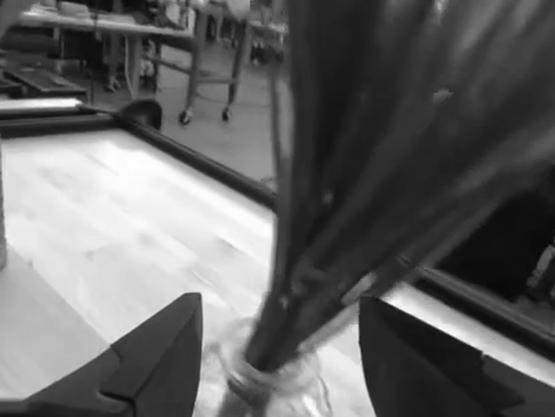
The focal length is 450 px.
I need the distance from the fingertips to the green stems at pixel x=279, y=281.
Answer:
About 0.024 m.
